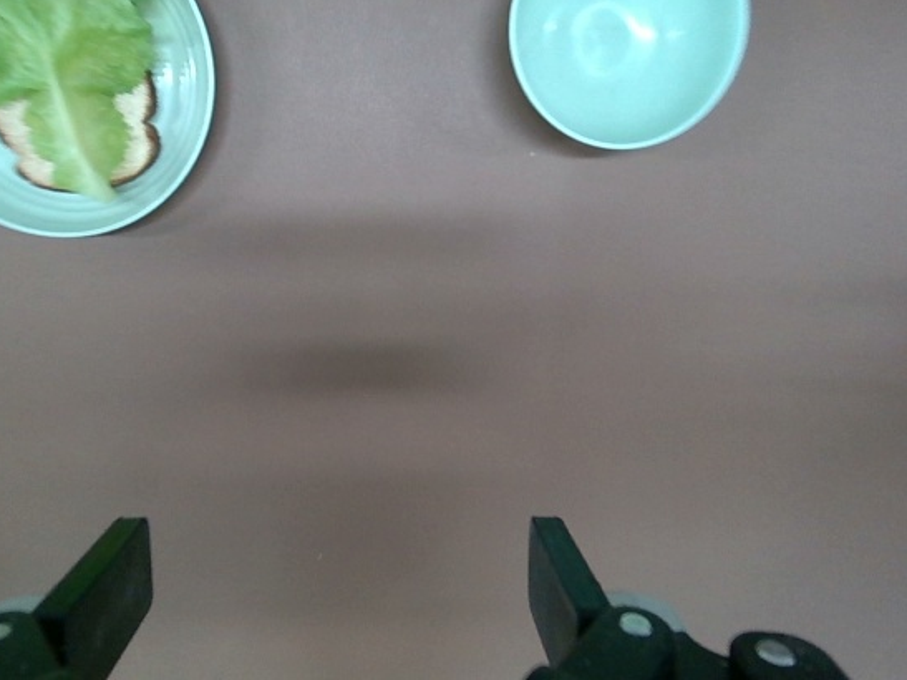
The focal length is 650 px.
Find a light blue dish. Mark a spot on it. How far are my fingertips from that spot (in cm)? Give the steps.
Where the fingertips would meet: at (341, 532), depth ≈ 16.4 cm
Light blue dish: at (629, 15), depth ≈ 39.5 cm
Forward = object depth − fingertip depth = 39.5 − 16.4 = 23.1 cm
Right of the fingertips ≈ 16.4 cm
Down from the fingertips ≈ -23.2 cm
Straight-line distance = √(forward² + right² + down²) = √(23.1² + 16.4² + (-23.2)²) = 36.6 cm
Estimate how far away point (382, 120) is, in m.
0.42
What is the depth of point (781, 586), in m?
0.51
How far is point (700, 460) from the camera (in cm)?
47.9
